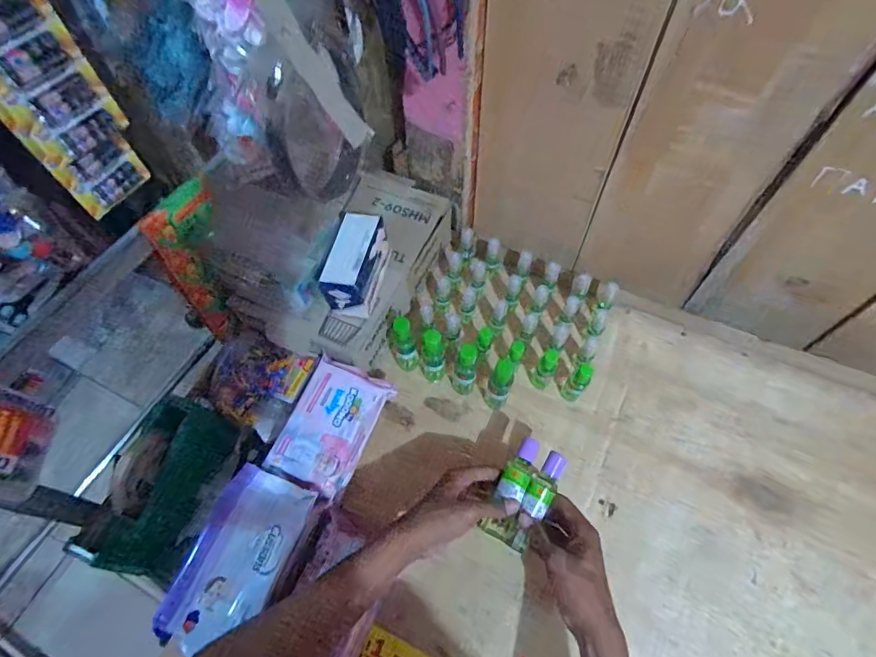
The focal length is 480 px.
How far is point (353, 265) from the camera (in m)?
0.60
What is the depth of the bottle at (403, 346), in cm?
65.4
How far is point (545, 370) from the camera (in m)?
0.65
